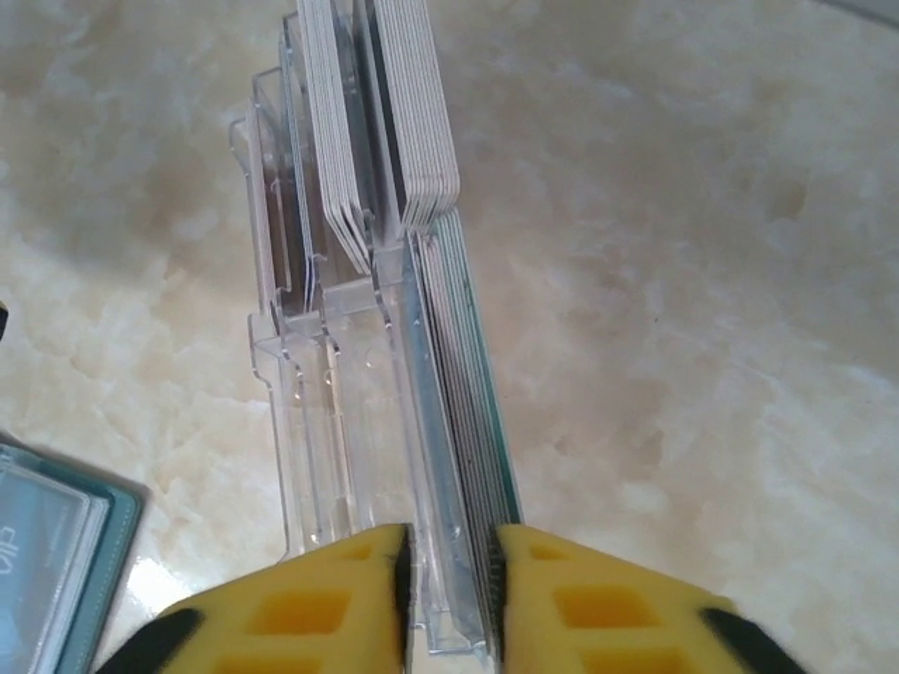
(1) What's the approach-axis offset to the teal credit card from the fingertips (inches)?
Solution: 4.7 in
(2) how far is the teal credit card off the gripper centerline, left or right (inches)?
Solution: left: 6.7 in
